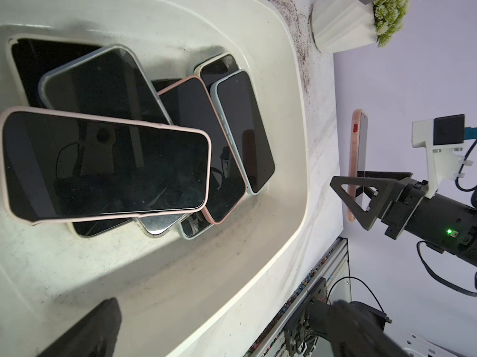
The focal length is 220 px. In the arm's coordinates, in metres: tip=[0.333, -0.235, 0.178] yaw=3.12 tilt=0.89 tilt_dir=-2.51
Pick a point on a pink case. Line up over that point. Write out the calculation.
Pink case: at (9, 110)
Where the gripper would land: (111, 249)
Gap right in the picture ~ -0.070 m
Gap up in the picture ~ 0.101 m
Picture right, in the arm's axes = (cos(yaw), sin(yaw)) = (cos(3.12), sin(3.12)) = (-1.000, 0.022)
Picture up, in the arm's axes = (-sin(yaw), cos(yaw)) = (-0.022, -1.000)
Move = gap right * picture right + gap up * picture up = -0.070 * (-1.000, 0.022) + 0.101 * (-0.022, -1.000) = (0.068, -0.103) m
New position = tip + move = (0.333, -0.235) + (0.068, -0.103) = (0.401, -0.338) m
Length of the move = sqrt(0.068**2 + (-0.103)**2) = 0.123 m
Lined up before the move (within 0.02 m)? 0.123 >= 0.02, so no
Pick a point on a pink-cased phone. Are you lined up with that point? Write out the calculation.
Pink-cased phone: at (194, 76)
Where the gripper would land: (111, 249)
Gap right in the picture ~ 0.072 m
Gap up in the picture ~ 0.170 m
Picture right, in the arm's axes = (cos(yaw), sin(yaw)) = (cos(3.12), sin(3.12)) = (-1.000, 0.022)
Picture up, in the arm's axes = (-sin(yaw), cos(yaw)) = (-0.022, -1.000)
Move = gap right * picture right + gap up * picture up = 0.072 * (-1.000, 0.022) + 0.170 * (-0.022, -1.000) = (-0.076, -0.168) m
New position = tip + move = (0.333, -0.235) + (-0.076, -0.168) = (0.257, -0.403) m
Length of the move = sqrt((-0.076)**2 + (-0.168)**2) = 0.184 m
Lined up (within 0.02 m)? 0.184 >= 0.02, so no
